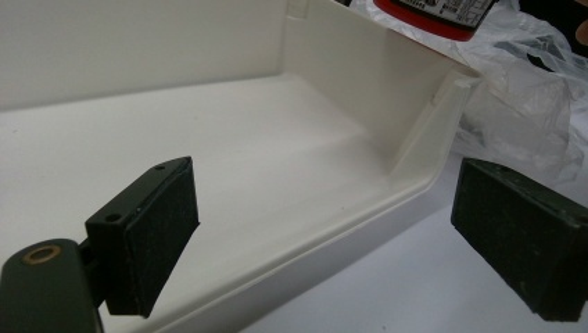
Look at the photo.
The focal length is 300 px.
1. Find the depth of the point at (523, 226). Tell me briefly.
7.5 cm.
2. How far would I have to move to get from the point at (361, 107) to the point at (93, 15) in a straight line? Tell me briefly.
Somewhere around 20.4 cm.
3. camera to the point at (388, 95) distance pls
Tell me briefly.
I'd estimate 22.6 cm.
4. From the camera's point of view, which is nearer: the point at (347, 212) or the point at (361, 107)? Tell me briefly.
I'd say the point at (347, 212).
